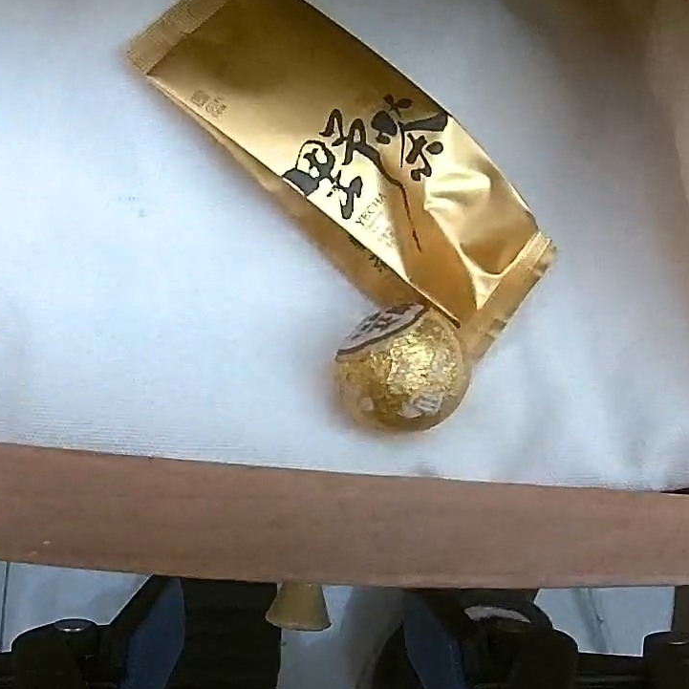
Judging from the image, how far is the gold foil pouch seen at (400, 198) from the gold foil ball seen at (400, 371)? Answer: 0.054m
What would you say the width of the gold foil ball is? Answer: 0.039m
